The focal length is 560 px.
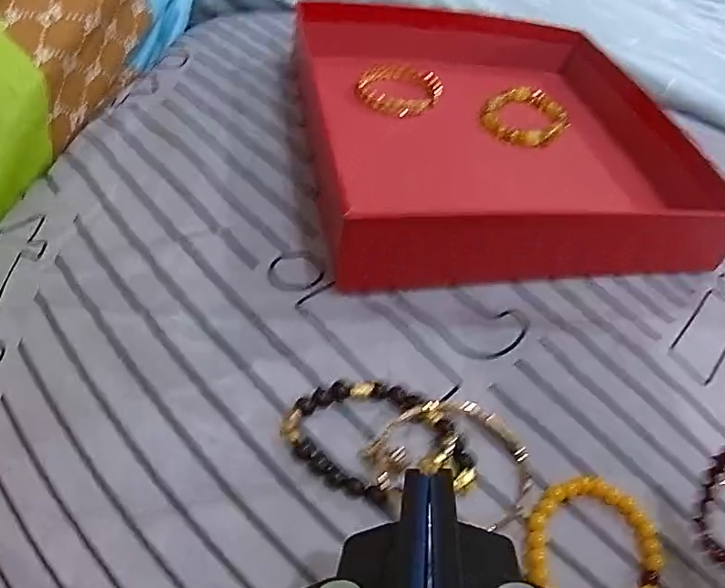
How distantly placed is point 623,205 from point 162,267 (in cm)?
27.7

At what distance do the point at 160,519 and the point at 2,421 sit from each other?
82mm

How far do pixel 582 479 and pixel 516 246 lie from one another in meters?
0.108

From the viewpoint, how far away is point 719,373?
25.3cm

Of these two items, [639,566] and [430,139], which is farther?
[430,139]

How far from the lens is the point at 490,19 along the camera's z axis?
1.303ft

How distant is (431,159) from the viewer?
0.332 m

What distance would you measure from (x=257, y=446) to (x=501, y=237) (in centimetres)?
13.7

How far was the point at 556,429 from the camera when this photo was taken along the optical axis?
224 millimetres

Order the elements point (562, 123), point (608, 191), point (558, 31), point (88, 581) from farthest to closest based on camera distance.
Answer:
1. point (558, 31)
2. point (562, 123)
3. point (608, 191)
4. point (88, 581)

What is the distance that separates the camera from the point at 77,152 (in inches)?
11.92

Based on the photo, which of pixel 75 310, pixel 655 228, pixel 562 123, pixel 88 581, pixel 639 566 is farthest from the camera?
pixel 562 123

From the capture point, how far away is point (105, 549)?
17.1 centimetres

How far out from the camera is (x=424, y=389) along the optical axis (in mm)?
229

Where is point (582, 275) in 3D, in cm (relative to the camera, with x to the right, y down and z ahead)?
(11.5, -1.1, 28.0)

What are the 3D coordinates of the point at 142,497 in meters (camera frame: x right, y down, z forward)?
(-0.083, 0.072, 0.186)

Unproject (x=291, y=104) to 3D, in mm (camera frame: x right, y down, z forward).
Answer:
(-49, -125, 356)

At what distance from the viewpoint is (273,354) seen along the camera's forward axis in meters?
0.232

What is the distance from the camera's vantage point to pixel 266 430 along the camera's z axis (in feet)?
0.689

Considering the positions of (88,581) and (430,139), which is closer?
(88,581)

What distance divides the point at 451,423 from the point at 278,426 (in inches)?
2.68

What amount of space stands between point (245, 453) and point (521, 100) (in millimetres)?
331

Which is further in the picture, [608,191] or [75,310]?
[608,191]
